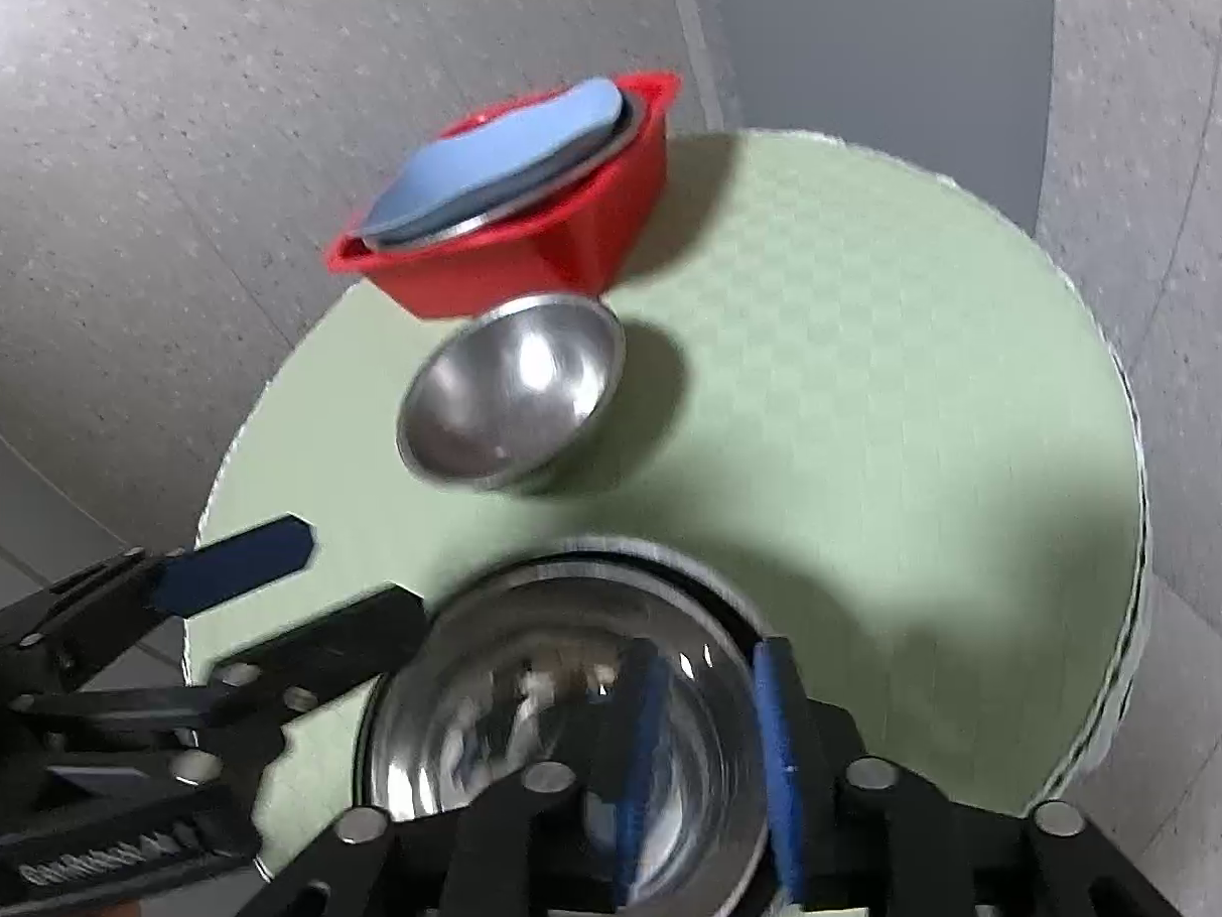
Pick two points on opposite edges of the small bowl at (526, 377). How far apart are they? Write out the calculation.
Real size ≈ 11.4 cm
Edges: (413, 470), (612, 313)
Size in pixels = √((612 − 413)² + (470 − 313)²) = 253 px
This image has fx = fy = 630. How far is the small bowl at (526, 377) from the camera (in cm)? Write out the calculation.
Distance from the camera = focal length × real size / size in pixels = 630 × 11.4 / 253 = 28.4 cm
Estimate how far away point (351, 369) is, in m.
0.385
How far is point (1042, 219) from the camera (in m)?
0.802
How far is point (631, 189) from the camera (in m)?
0.334
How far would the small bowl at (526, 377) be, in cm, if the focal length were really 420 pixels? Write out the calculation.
Distance from the camera = focal length × real size / size in pixels = 420 × 11.4 / 253 = 18.9 cm
